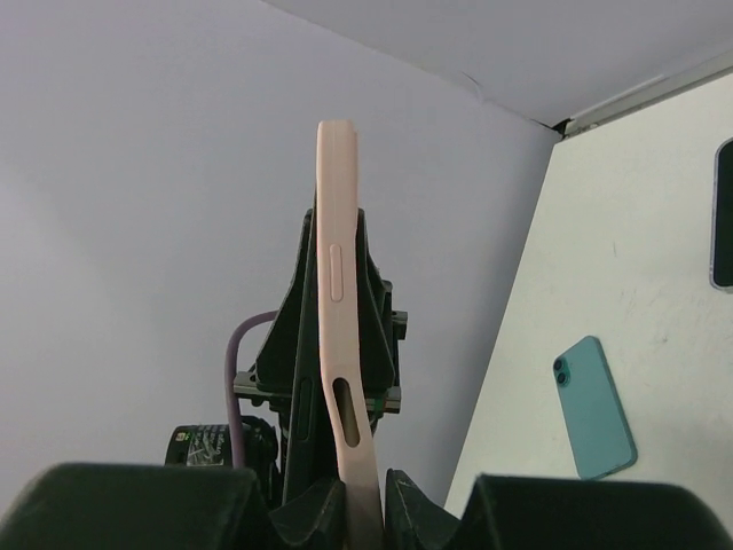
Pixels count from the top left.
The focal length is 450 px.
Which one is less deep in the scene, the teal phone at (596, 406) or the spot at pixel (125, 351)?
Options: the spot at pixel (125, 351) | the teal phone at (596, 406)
the teal phone at (596, 406)
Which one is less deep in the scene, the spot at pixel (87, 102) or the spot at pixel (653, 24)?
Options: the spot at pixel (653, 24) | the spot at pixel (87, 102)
the spot at pixel (653, 24)
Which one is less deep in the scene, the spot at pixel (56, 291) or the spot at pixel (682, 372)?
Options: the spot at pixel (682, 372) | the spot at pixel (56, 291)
the spot at pixel (682, 372)
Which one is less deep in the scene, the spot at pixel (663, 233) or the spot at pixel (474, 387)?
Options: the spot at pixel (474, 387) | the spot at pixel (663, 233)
the spot at pixel (663, 233)
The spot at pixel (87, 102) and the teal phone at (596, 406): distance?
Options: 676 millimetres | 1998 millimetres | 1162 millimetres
676 millimetres
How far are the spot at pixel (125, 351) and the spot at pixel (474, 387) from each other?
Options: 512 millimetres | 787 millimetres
512 millimetres
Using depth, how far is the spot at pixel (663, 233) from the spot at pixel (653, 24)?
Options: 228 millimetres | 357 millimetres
228 millimetres
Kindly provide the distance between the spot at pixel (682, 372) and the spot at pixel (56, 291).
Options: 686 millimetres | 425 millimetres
686 millimetres
